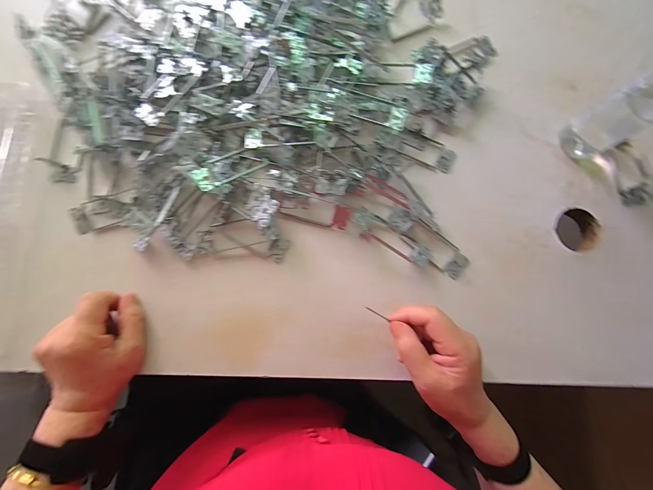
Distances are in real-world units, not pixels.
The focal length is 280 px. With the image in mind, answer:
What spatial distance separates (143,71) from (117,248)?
0.753 ft

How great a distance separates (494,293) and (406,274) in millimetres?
113

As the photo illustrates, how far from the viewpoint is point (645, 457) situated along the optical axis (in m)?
0.76

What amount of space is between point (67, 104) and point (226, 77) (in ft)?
0.73

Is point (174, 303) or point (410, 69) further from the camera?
point (410, 69)

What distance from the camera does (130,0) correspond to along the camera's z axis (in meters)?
0.41

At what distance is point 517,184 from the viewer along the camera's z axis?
0.38 meters

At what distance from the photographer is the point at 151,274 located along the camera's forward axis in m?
0.35

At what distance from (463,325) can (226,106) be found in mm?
406

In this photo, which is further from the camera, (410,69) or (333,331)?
(410,69)

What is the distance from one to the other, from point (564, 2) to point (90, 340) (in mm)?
811

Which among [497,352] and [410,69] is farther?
[410,69]

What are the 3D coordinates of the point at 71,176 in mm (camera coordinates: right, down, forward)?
(-338, -91, 373)

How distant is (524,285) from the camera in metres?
0.36

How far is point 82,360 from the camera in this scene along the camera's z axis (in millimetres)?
281

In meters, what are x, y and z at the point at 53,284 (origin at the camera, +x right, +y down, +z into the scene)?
(-0.337, 0.050, 0.347)

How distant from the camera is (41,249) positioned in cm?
35.7

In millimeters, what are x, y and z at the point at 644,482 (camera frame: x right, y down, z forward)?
(884, 658, 775)

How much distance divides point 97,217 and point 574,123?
0.64 m

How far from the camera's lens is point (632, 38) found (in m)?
0.40

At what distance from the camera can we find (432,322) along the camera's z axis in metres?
0.28
